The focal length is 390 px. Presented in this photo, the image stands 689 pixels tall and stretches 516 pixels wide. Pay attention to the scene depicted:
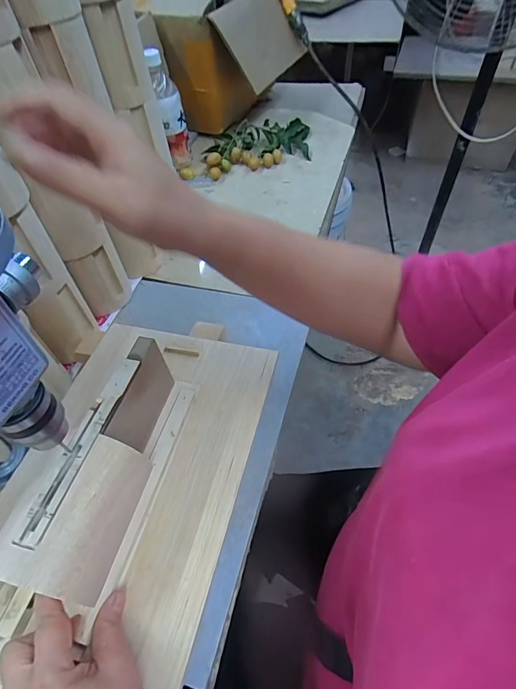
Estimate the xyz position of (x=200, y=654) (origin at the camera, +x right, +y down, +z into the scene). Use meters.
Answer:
(-0.044, 0.237, 0.295)

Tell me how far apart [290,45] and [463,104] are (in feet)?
3.747

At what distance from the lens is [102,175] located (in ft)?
0.718

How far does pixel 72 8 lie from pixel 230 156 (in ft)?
1.312

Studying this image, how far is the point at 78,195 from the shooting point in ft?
0.711

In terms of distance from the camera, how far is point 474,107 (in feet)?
3.530

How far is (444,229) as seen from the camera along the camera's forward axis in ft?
5.562

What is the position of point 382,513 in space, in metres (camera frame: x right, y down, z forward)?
(0.079, 0.107, 0.244)

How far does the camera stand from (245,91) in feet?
2.736

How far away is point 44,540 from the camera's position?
0.805ft

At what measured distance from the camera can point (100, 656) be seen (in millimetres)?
247

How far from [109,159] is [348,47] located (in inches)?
56.64

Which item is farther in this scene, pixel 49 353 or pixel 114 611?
pixel 49 353

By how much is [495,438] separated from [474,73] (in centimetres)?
197.8

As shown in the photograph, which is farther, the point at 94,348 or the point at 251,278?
the point at 94,348

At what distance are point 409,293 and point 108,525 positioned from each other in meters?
0.271

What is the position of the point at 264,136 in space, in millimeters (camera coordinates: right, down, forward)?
(12, -412, 766)

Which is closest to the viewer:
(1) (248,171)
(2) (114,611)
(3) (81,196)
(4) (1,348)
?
(4) (1,348)

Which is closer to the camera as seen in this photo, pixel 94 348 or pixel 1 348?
pixel 1 348

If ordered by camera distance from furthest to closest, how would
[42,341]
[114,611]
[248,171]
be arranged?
[248,171], [42,341], [114,611]

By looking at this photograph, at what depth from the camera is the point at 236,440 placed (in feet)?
1.222

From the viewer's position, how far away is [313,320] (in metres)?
0.313

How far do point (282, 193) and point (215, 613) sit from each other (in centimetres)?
61.2
